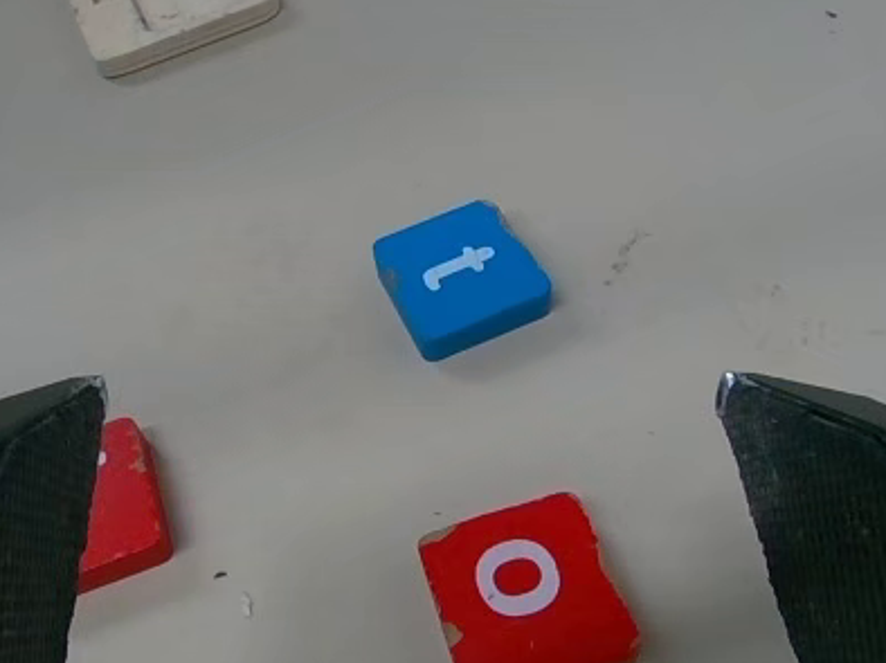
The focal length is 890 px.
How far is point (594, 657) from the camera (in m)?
0.136
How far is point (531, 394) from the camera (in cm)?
17.4
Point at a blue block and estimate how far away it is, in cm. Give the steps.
Position in the image: (462, 279)
Opposite edges: (397, 305), (527, 249)
Size in the image = sqrt((527 - 397)^2 + (305 - 249)^2) = 142 px
Actual size ≈ 3.0 cm
Depth = focal length * actual size / size in the image = 890 * 3.0 / 142 = 18.8 cm
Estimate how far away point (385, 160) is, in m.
0.219
